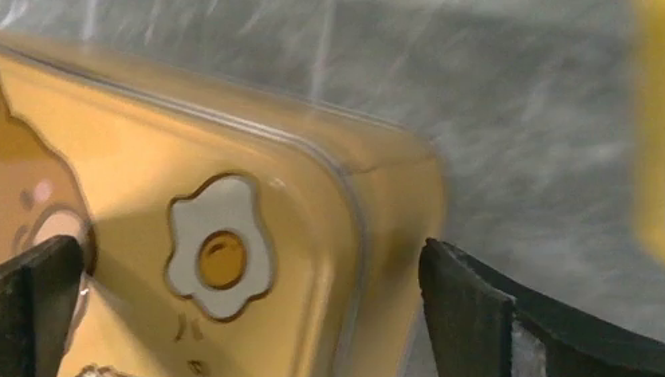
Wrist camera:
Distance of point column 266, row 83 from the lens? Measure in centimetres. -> 19.1 cm
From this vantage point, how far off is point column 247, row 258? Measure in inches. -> 4.6 in
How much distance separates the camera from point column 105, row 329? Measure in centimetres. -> 14.3 cm
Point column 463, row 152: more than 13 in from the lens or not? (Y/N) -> N
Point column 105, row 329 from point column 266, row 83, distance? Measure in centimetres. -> 9.3 cm
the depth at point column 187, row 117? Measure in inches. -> 4.9 in
